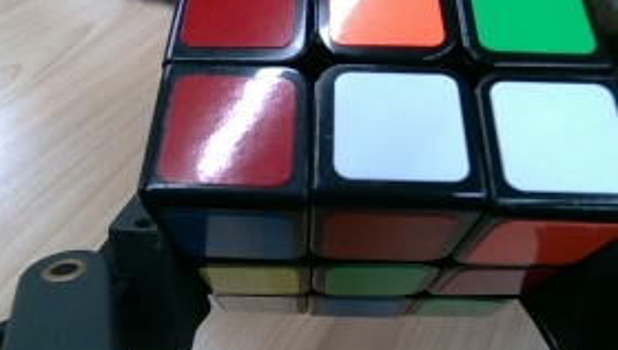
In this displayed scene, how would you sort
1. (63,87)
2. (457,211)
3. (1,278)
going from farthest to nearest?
(63,87), (1,278), (457,211)

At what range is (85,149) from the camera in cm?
21.2

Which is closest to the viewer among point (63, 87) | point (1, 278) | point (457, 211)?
point (457, 211)

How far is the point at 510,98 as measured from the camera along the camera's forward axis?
6.6 centimetres

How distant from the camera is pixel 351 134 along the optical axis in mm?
63

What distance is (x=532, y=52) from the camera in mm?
68

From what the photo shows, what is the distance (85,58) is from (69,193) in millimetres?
96

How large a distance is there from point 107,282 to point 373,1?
5.6cm

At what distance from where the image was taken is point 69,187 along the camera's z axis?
0.20 meters

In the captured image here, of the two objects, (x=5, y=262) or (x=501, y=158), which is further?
(x=5, y=262)

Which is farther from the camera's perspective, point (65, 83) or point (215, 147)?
point (65, 83)

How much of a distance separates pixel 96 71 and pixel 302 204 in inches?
8.90

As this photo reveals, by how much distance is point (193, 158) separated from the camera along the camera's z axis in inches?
2.43

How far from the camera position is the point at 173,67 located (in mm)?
68

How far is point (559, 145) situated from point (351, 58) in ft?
0.10

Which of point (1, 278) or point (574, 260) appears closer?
point (574, 260)

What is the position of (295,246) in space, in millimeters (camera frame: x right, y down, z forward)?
(-2, 11, 71)

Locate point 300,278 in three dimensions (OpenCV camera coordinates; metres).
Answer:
(-0.002, 0.018, 0.084)

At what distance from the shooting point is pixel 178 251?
0.07m

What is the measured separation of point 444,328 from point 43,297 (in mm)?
134

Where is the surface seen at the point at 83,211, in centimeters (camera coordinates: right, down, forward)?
(-8.9, 1.4, 18.9)

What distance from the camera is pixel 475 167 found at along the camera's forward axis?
0.201ft

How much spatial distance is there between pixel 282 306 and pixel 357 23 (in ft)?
0.20
